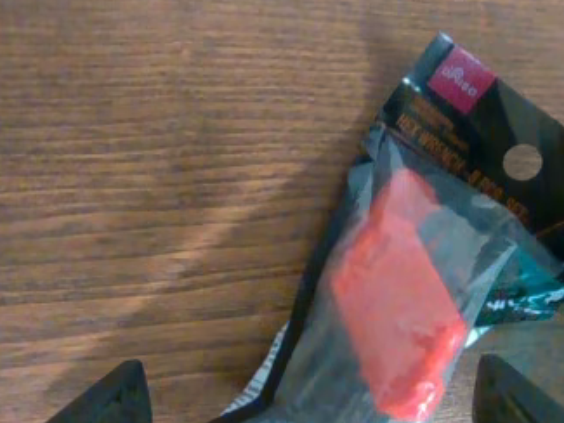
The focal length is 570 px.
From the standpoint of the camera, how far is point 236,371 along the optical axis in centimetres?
15.2

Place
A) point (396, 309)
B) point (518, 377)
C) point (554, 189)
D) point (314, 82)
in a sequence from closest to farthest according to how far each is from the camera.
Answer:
point (518, 377)
point (396, 309)
point (554, 189)
point (314, 82)

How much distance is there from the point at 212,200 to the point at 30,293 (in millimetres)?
52

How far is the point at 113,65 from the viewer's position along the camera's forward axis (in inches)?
6.15

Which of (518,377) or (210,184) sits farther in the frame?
(210,184)

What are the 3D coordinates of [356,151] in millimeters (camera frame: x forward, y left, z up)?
(163, -22, 17)

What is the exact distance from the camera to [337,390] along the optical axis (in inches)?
4.72

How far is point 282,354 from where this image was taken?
0.14 meters

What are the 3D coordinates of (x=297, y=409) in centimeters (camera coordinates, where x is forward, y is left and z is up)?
(12.0, -0.4, -4.2)

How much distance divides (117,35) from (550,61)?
0.442 ft

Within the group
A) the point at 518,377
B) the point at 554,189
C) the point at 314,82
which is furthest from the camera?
the point at 314,82

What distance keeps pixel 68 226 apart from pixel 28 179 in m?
0.02

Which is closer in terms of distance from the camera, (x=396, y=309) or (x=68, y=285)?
(x=396, y=309)

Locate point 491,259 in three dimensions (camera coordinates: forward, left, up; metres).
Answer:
(0.125, -0.048, -0.011)

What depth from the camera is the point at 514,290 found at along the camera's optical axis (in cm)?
14.8

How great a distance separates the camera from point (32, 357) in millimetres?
146

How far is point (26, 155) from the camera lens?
5.92 inches

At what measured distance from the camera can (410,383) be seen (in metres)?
0.12

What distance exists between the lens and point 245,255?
0.16m

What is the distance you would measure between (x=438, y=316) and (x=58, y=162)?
104mm

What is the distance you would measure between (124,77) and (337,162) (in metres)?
0.06

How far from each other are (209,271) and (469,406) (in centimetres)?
8.3

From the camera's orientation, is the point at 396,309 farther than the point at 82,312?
No
